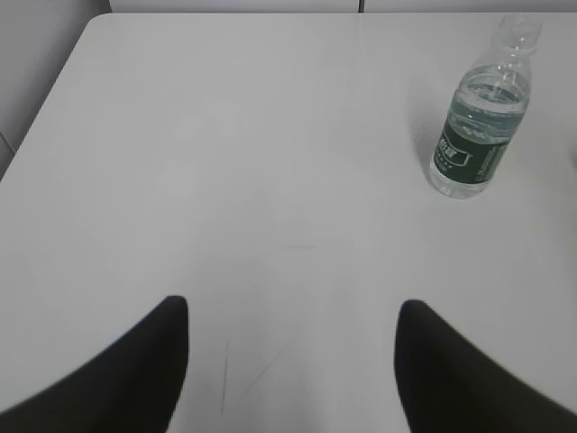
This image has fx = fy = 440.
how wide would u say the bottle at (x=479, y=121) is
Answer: 6 centimetres.
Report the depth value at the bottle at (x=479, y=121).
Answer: 37 centimetres.
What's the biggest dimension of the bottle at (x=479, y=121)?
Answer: 17 centimetres.
